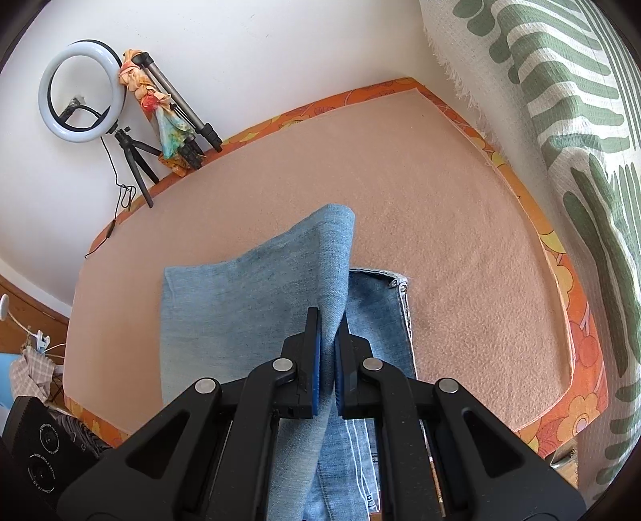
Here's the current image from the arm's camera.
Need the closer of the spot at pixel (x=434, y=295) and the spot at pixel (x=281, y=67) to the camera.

When the spot at pixel (x=434, y=295) and the spot at pixel (x=281, y=67) are compared by distance to the camera, the closer is the spot at pixel (x=434, y=295).

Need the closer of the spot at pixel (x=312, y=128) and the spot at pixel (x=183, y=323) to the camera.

When the spot at pixel (x=312, y=128) and the spot at pixel (x=183, y=323) are compared by distance to the camera, the closer is the spot at pixel (x=183, y=323).

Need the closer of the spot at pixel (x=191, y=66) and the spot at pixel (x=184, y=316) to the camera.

When the spot at pixel (x=191, y=66) and the spot at pixel (x=184, y=316) are compared by distance to the camera, the closer is the spot at pixel (x=184, y=316).

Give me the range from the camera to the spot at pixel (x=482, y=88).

From the lens, the spot at pixel (x=482, y=88) is about 25.2 cm away.

